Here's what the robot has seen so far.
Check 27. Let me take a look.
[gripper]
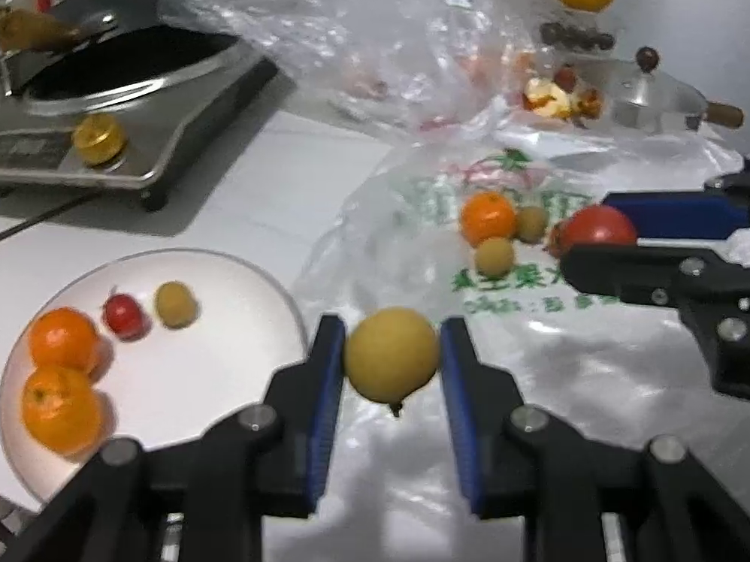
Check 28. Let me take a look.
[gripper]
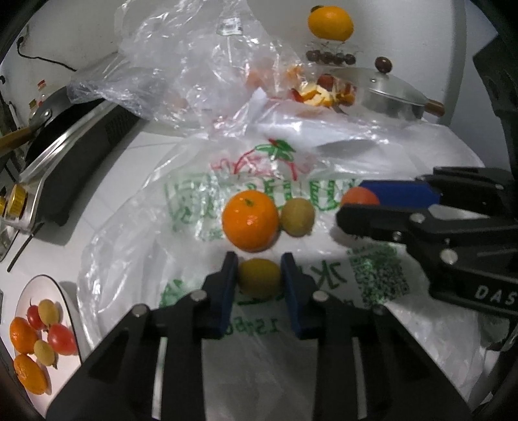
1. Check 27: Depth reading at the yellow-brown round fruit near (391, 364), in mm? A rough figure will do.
107 millimetres from the camera.
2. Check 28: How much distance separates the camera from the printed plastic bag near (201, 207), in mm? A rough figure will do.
156 millimetres or so.
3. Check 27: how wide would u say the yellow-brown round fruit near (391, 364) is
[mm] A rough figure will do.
Best guess: 26 millimetres.
